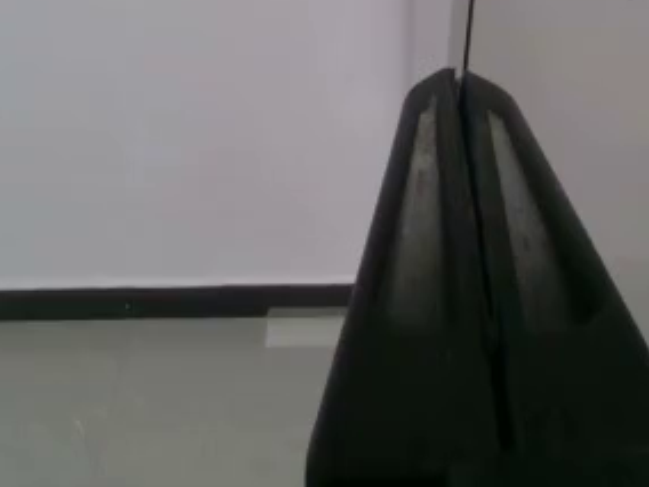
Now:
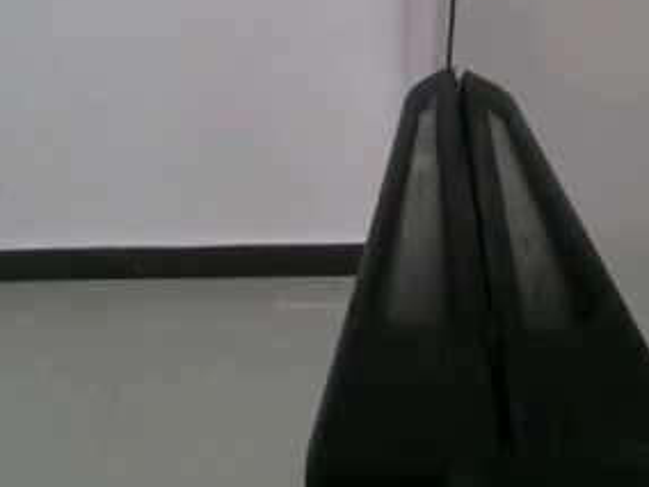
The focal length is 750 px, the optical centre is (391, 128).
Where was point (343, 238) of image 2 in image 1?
[334, 279]
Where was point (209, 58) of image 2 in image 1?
[198, 98]
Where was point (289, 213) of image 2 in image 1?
[283, 255]
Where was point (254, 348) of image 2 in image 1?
[247, 396]
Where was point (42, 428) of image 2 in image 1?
[21, 484]
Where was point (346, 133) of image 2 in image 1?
[344, 175]
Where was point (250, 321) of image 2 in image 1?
[242, 366]
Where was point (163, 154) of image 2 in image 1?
[150, 195]
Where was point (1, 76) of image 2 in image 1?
out of view
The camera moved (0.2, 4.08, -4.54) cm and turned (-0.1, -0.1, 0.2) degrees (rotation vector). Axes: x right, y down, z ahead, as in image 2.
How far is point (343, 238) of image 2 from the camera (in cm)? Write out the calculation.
In image 1: (334, 279)
Lens distortion: small
With the camera's turn undone = (334, 279) rotated by (0.1, 0.1, -0.2) degrees = (336, 278)
Shift in y = 278 − 238 = 40 px
Pixels from centre = 278 − 128 = 150 px
Depth = (focal length × move down − pixels from centre × move ahead) ÷ shift = (750 × 4.08 − 150 × (-4.54)) ÷ 40 = (3060 − (-681)) ÷ 40 = 3741 ÷ 40 = 93.5 cm
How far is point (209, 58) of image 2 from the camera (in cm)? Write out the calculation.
In image 1: (198, 98)
Lens distortion: small
With the camera's turn undone = (198, 98) rotated by (0.1, 0.1, -0.2) degrees = (199, 97)
Shift in y = 97 − 58 = 39 px
Pixels from centre = 97 − 128 = -31 px
Depth = (focal length × move down − pixels from centre × move ahead) ÷ shift = (750 × 4.08 − (-31) × (-4.54)) ÷ 39 = (3060 − 140.74) ÷ 39 = 2919.26 ÷ 39 = 74.9 cm
